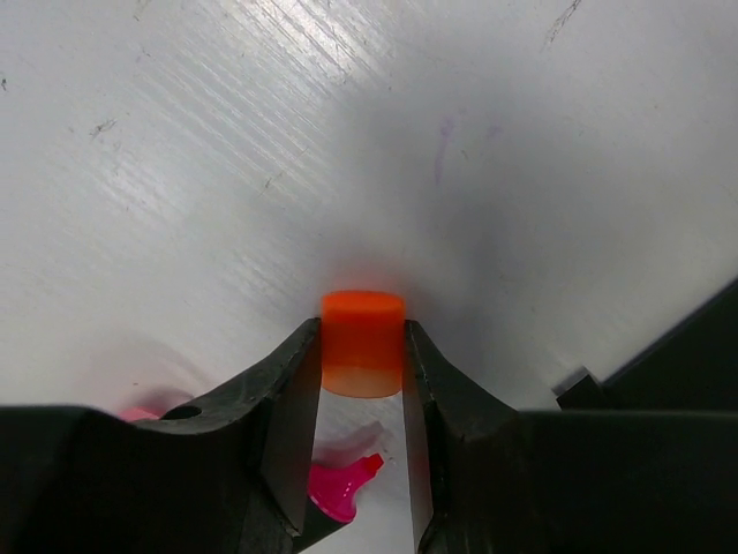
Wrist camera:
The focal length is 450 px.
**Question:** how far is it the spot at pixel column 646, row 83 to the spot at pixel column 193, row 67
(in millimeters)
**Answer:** ~123 millimetres

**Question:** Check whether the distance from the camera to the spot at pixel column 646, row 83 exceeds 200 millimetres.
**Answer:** Nope

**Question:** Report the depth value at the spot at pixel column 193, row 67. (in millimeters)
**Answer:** ~122 millimetres

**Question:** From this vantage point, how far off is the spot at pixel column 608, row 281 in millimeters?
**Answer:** ~142 millimetres

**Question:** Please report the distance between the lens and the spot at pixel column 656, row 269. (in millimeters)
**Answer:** ~140 millimetres

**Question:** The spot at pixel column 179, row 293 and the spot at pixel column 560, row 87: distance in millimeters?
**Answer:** ~130 millimetres

